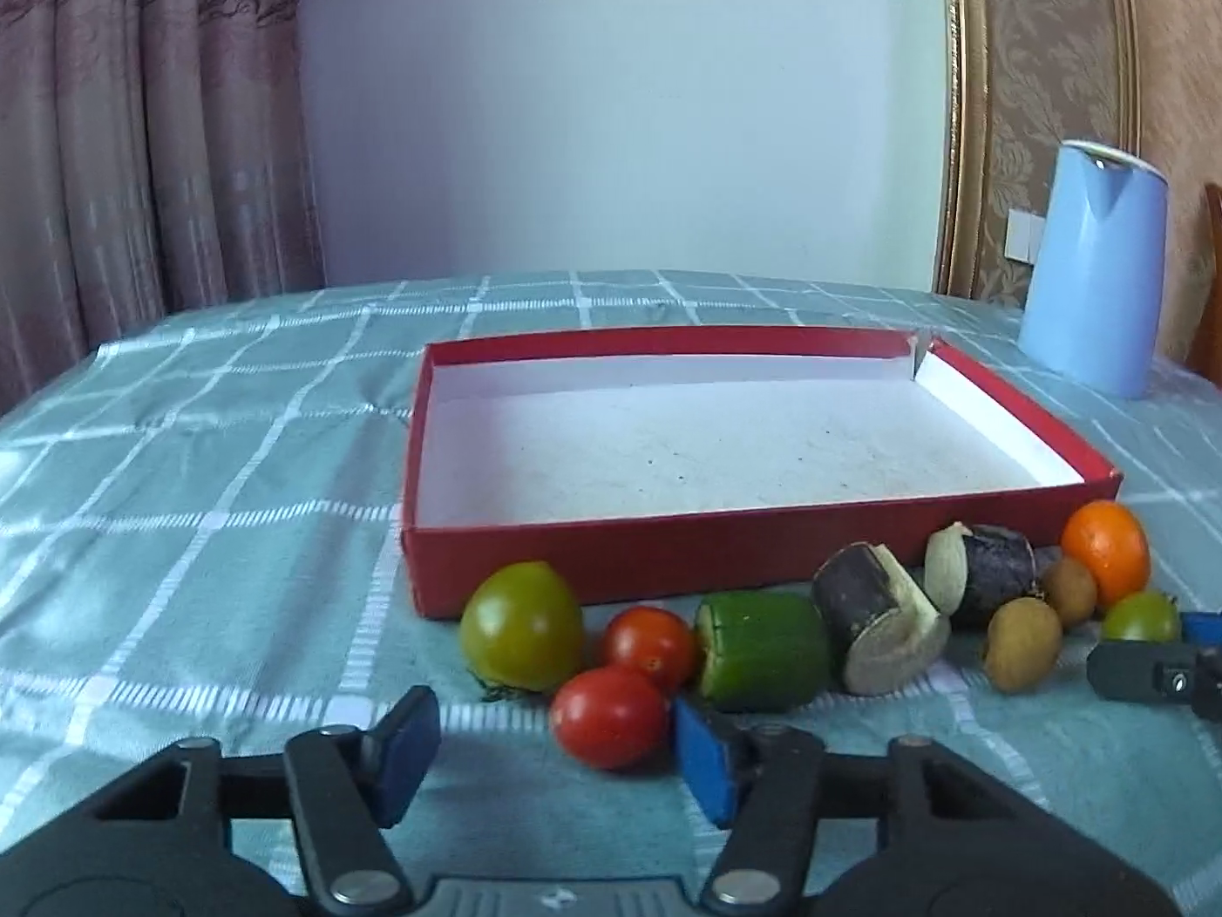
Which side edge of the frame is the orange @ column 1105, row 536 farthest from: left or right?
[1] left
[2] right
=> 1
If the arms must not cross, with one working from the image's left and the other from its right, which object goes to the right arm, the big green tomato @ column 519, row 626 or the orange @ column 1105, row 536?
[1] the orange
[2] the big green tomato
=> 1
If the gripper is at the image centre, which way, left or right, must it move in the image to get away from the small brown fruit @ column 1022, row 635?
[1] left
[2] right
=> 1
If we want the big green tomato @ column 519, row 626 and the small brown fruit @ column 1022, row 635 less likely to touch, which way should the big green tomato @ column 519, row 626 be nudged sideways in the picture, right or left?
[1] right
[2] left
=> 2
